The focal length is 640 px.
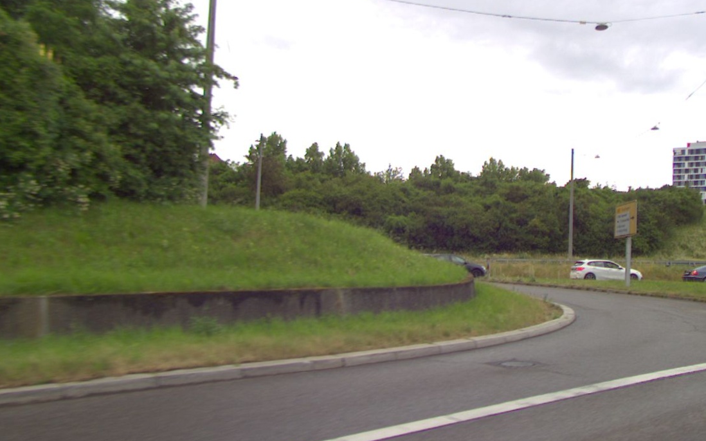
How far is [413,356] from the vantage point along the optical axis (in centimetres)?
968

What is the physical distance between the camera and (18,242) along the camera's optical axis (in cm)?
1108

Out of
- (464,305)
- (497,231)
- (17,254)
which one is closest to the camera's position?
(17,254)

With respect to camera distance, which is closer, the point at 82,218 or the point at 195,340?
the point at 195,340

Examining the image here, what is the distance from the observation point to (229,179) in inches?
2667

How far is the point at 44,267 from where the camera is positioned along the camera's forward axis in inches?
410

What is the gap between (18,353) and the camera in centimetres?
756

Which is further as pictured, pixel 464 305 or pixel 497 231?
pixel 497 231

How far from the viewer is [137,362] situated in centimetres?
774

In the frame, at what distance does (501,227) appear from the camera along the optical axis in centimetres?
6150

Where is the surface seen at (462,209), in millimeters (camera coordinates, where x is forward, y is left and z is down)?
(61774, -10765, -998)

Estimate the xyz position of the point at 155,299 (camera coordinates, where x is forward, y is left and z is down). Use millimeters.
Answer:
(9887, 2969, 1175)

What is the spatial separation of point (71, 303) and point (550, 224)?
5674 centimetres

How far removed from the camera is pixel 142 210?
13.8m

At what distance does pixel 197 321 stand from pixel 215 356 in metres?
1.55

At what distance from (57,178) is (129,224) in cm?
147

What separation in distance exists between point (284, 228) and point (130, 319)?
6.14m

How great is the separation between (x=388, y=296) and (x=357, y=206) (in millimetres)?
52141

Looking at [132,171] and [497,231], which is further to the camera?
[497,231]

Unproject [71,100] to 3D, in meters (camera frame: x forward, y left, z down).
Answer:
(13.11, 5.49, -2.24)

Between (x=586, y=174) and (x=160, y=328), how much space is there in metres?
72.4

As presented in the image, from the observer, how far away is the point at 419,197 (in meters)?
66.6

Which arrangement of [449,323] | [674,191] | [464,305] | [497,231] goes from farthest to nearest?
1. [674,191]
2. [497,231]
3. [464,305]
4. [449,323]
